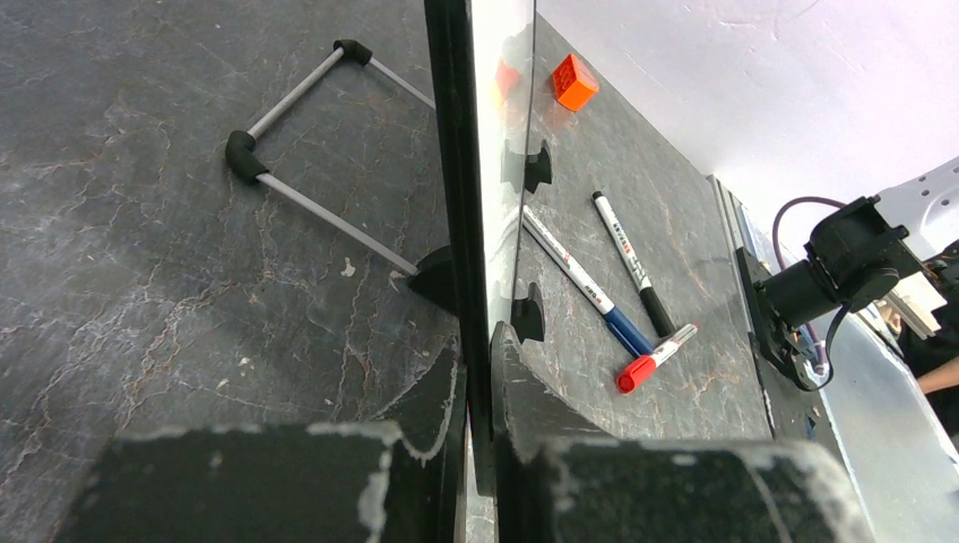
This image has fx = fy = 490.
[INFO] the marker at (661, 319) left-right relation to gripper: right
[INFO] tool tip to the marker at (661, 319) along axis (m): 0.13
